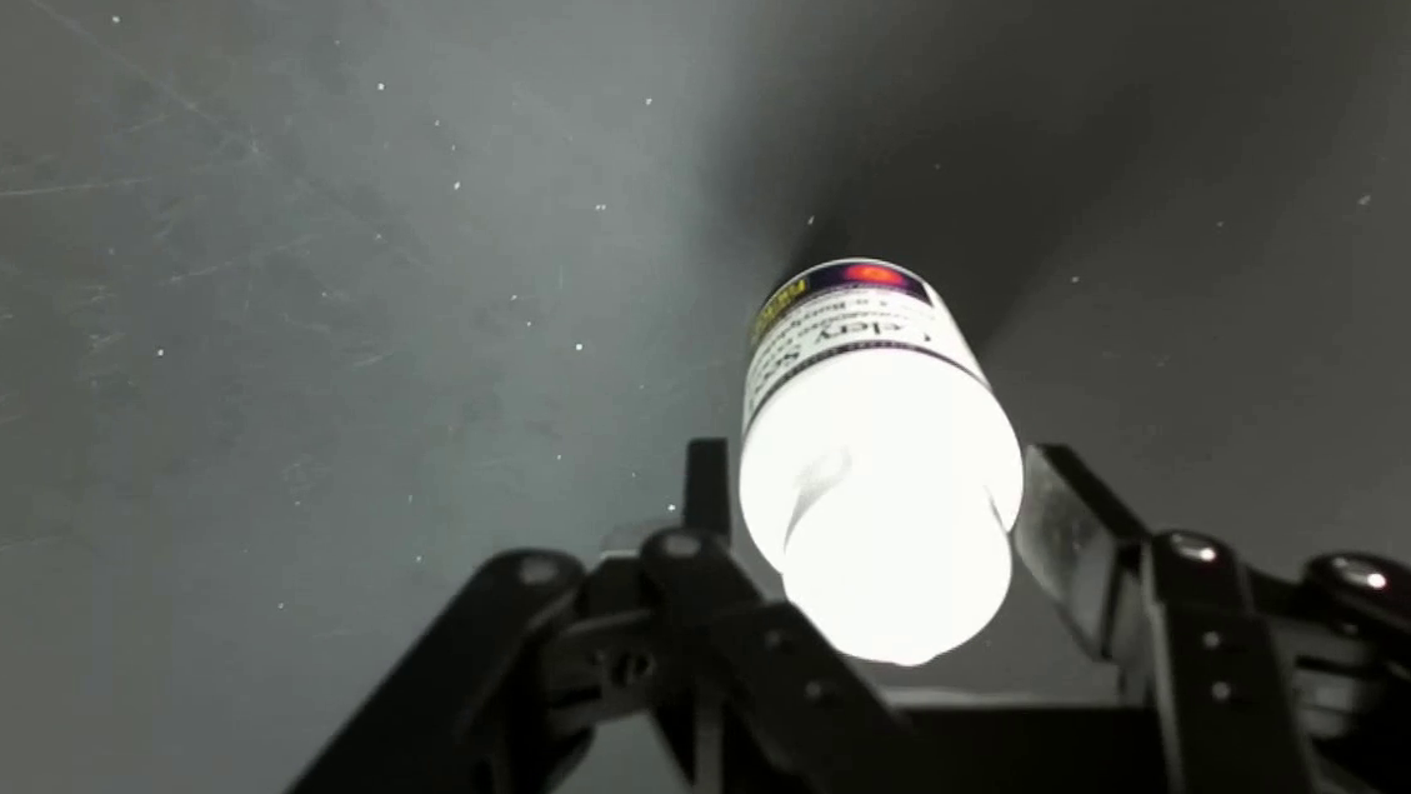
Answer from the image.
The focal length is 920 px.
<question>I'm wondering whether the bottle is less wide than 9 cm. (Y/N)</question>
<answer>Y.</answer>
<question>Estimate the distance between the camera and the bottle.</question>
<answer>16.6 cm.</answer>
